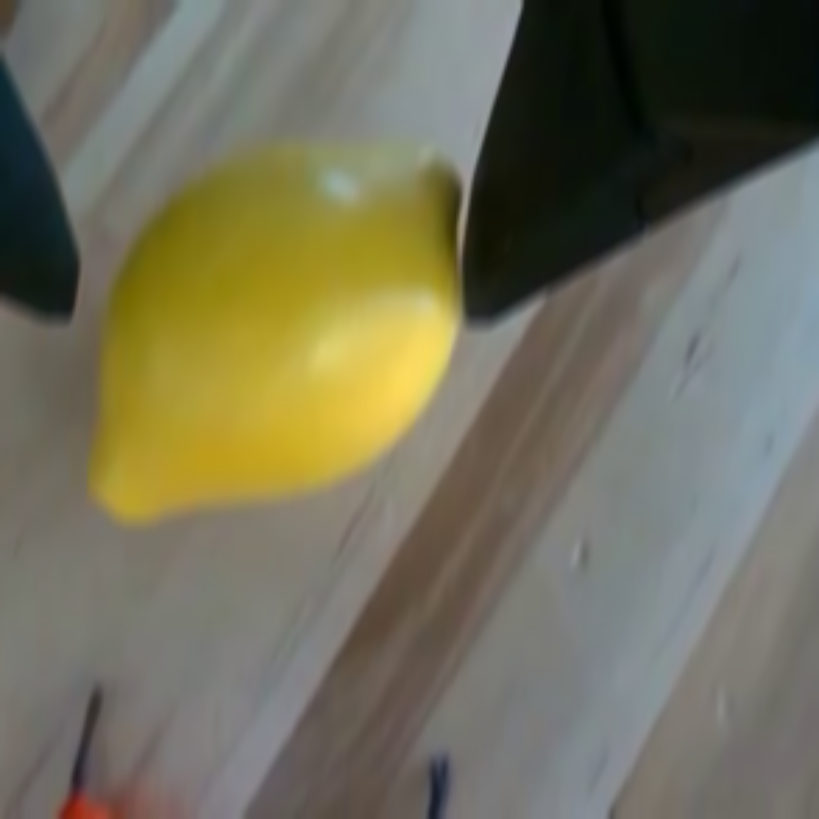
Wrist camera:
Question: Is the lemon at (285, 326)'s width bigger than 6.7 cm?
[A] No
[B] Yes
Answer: A

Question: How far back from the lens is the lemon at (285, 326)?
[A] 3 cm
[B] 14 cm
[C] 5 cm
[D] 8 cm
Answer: D

